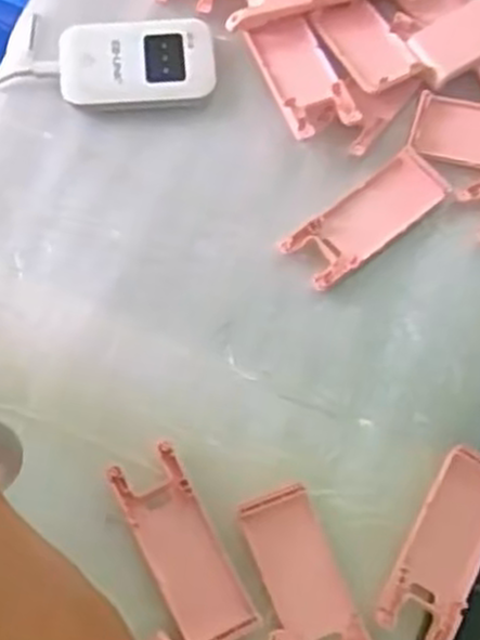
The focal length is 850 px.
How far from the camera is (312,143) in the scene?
0.53m

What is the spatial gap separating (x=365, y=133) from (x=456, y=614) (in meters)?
0.28

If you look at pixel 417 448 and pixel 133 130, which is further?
pixel 133 130

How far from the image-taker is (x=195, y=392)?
47.3cm

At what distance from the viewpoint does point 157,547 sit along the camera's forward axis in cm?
44.7

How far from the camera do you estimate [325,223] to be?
0.51 meters

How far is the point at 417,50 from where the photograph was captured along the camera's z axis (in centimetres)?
54.2

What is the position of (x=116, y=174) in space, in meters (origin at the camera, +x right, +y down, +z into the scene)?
(-0.076, -0.089, 0.522)

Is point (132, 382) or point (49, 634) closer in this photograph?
point (49, 634)

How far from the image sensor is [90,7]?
553 mm

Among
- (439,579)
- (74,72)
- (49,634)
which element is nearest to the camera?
(49,634)

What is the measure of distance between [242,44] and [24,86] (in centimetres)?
14.1

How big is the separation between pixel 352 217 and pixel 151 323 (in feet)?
0.45

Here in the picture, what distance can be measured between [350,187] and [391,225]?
34mm

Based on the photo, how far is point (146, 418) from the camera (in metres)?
0.47

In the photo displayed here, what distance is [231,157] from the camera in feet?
1.73

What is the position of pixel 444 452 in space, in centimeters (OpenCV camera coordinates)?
(10.8, 7.0, 46.4)

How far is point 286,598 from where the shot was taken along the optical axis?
435 millimetres

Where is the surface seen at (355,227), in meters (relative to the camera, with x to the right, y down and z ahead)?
(0.068, -0.054, 0.515)

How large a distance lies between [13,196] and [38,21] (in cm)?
12.6

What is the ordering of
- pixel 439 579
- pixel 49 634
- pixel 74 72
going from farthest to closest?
1. pixel 74 72
2. pixel 439 579
3. pixel 49 634

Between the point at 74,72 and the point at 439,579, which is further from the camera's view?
the point at 74,72

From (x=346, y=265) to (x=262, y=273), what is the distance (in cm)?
4.8
